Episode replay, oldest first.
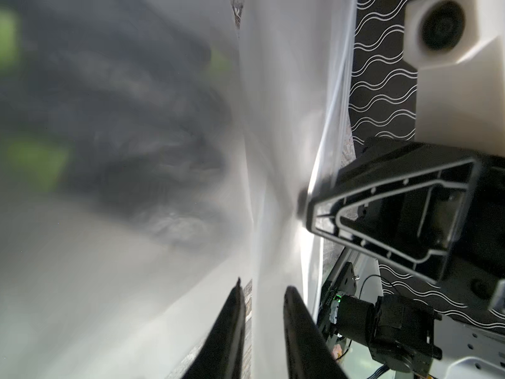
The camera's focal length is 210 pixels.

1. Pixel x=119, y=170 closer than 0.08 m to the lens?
nope
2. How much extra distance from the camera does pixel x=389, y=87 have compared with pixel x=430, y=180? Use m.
0.349
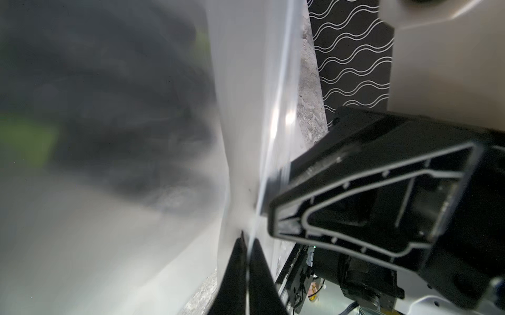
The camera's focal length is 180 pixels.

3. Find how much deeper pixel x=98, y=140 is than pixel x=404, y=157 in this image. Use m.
0.053
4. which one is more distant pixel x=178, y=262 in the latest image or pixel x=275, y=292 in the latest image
pixel x=178, y=262 in the latest image
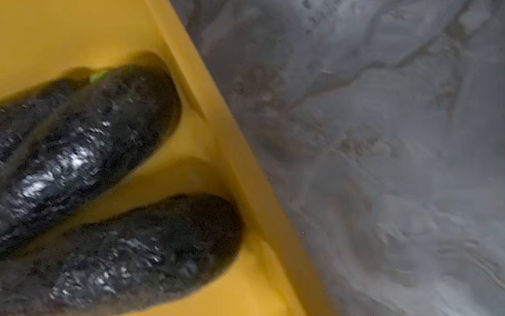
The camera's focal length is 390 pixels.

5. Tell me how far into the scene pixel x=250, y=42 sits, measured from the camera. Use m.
0.215
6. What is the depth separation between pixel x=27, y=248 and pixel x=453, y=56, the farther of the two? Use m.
0.030
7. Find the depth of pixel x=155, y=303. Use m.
0.150
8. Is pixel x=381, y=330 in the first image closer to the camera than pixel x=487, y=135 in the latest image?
nope
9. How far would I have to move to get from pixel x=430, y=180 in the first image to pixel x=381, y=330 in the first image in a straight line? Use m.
0.328
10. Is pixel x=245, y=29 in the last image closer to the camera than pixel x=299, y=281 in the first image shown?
nope
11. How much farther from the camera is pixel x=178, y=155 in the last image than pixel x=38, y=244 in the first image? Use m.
0.062
